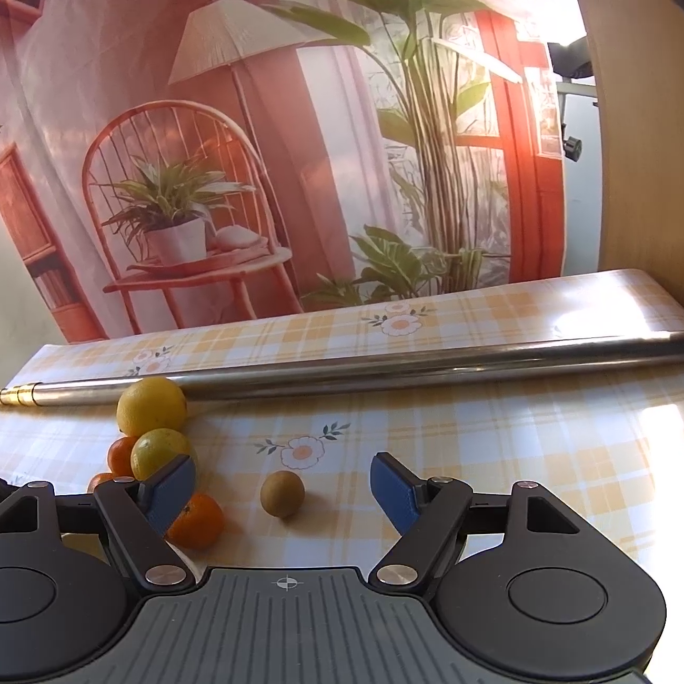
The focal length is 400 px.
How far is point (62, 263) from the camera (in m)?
0.835
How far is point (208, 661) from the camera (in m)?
0.038
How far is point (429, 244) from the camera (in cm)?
60.4
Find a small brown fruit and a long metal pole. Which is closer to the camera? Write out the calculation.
Small brown fruit: pixel (282, 493), depth ≈ 22.4 cm
Long metal pole: pixel (406, 369), depth ≈ 27.7 cm
Depths: 22.4 < 27.7
Closer: small brown fruit
